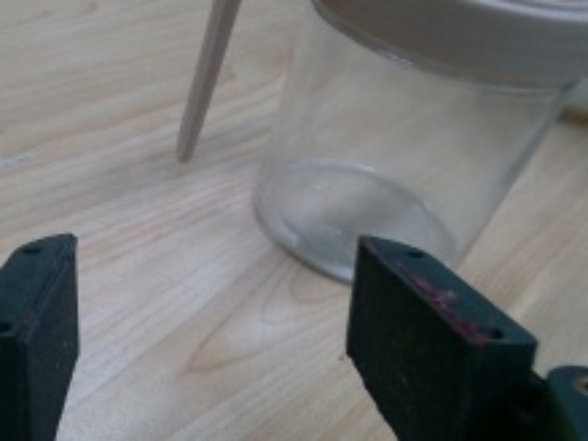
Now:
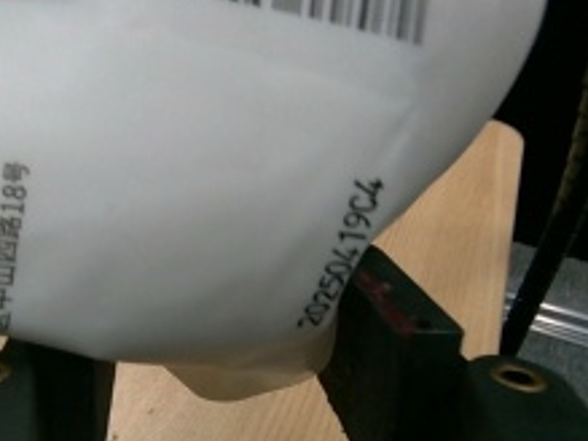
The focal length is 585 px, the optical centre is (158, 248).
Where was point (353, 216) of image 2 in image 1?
moved
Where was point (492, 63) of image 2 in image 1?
out of view
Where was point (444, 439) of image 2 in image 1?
on the gripper
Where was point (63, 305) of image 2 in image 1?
out of view
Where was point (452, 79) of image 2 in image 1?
out of view
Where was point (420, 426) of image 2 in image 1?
on the gripper
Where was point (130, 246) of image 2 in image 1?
out of view
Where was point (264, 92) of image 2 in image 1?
out of view
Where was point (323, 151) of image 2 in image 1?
out of view
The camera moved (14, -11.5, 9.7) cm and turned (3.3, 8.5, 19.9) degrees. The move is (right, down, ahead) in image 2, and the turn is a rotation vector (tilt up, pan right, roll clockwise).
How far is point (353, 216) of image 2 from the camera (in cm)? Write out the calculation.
Same point in image 1: it moved, so can't triangulate
Estimated depth ≈ 6.1 cm
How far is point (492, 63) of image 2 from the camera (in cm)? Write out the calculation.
Same point in image 1: out of view, so can't triangulate
Estimated depth ≈ 5.8 cm
